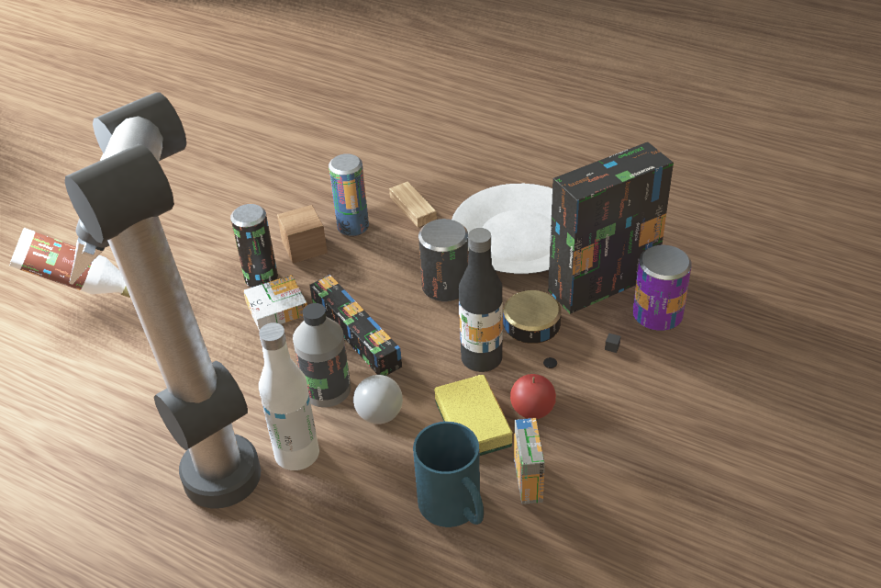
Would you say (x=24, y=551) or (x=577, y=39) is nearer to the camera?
(x=24, y=551)

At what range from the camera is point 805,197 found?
5.822ft

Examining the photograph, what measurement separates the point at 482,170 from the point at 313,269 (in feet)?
1.22

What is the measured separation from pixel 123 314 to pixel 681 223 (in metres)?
0.90

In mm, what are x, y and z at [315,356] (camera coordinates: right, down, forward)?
(-167, 84, 1410)

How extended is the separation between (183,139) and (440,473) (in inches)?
20.36

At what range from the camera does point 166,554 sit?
4.319ft

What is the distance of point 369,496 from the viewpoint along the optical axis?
1368 millimetres

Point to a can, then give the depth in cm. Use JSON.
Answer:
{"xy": [254, 244], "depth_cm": 159.6}

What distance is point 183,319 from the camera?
1203 mm

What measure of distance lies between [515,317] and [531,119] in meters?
0.56

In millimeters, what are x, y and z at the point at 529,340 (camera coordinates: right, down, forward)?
(130, 68, 1544)

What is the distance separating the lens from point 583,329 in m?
1.57

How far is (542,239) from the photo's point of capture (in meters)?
1.72

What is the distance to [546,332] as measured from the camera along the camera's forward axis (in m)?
1.54

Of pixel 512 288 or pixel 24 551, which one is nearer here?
pixel 24 551

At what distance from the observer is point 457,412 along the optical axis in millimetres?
1426

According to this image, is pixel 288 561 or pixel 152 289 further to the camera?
pixel 288 561
